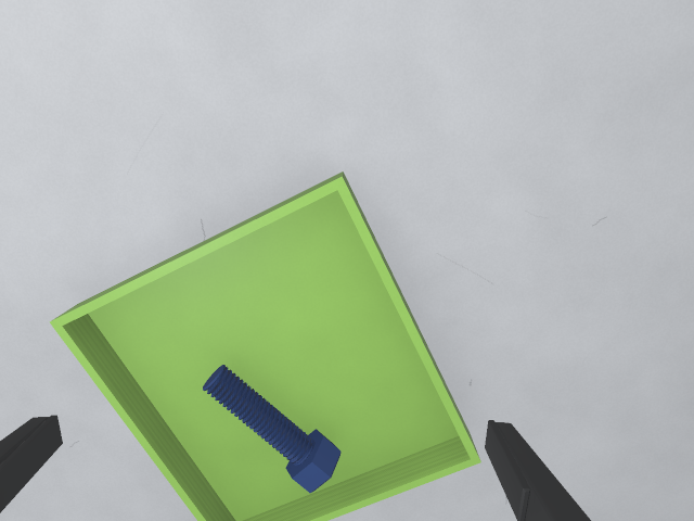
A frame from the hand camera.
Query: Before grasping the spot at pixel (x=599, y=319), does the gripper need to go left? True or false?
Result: False.
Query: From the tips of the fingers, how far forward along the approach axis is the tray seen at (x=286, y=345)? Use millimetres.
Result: 83 mm.
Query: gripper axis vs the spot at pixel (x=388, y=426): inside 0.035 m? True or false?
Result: False.
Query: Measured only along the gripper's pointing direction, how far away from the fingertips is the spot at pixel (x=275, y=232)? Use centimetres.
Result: 8 cm.
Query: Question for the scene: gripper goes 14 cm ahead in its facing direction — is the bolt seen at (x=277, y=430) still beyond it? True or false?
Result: False.
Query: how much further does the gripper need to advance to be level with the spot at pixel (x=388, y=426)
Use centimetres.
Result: 8 cm.
